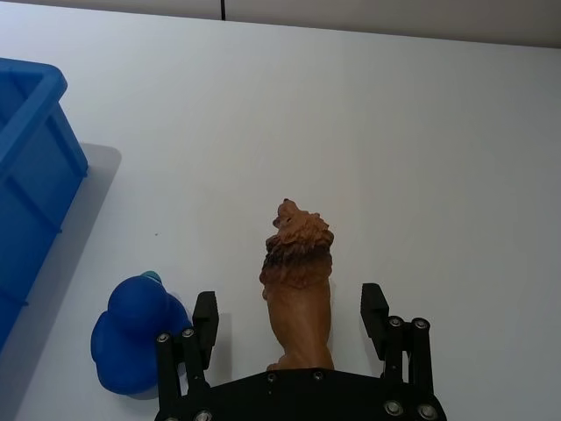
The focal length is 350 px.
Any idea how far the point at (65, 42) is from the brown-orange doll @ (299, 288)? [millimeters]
Roughly 353 millimeters.
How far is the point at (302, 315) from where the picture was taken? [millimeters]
I'd estimate 151 millimeters.
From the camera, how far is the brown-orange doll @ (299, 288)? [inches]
6.1 inches or so.
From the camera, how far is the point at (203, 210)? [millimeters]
Looks like 236 millimeters.
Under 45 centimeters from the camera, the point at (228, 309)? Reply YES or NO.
YES
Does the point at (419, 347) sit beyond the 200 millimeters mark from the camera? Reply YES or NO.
NO
